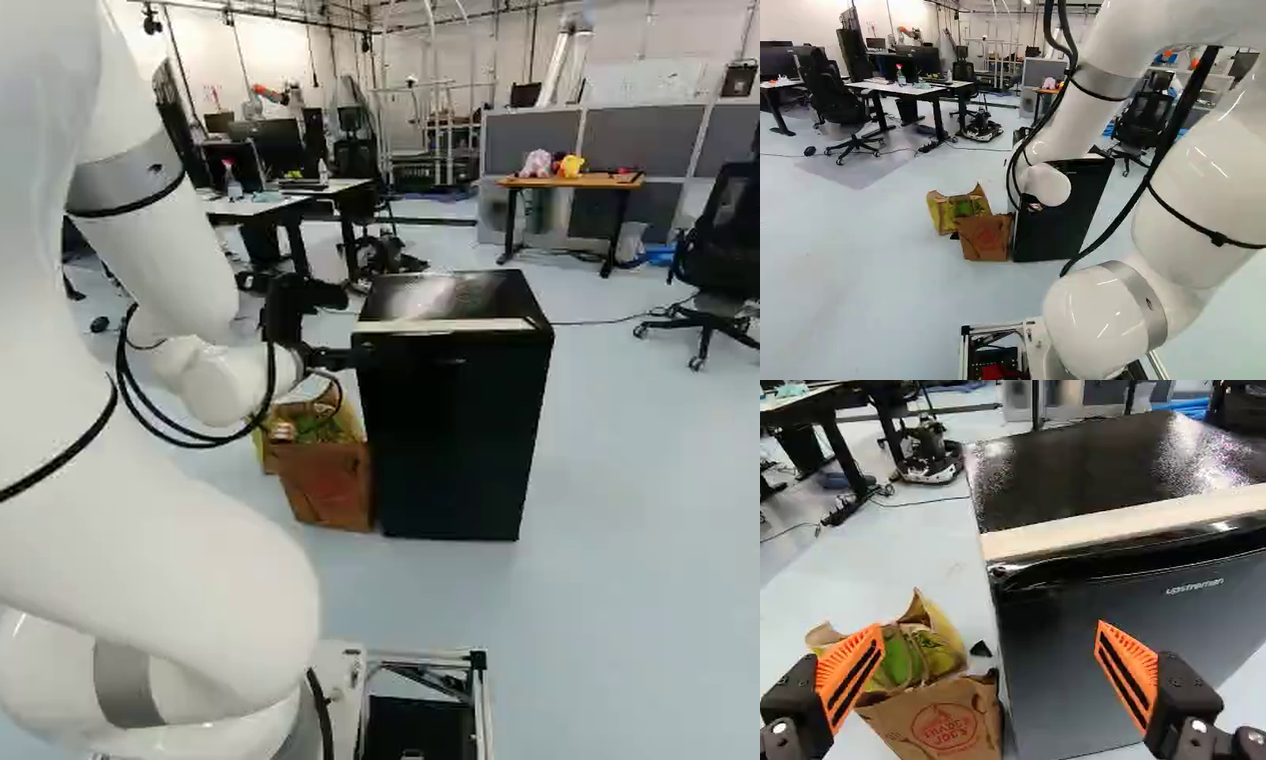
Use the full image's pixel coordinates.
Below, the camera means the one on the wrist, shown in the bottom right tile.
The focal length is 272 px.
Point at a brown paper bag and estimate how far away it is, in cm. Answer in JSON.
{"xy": [947, 725], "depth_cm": 72.3}
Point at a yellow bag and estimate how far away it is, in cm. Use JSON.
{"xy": [935, 645], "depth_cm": 92.9}
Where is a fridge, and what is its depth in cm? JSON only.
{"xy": [1067, 673], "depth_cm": 41.2}
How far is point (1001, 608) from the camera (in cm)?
29.5
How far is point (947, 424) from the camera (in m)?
3.391
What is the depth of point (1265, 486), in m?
0.323
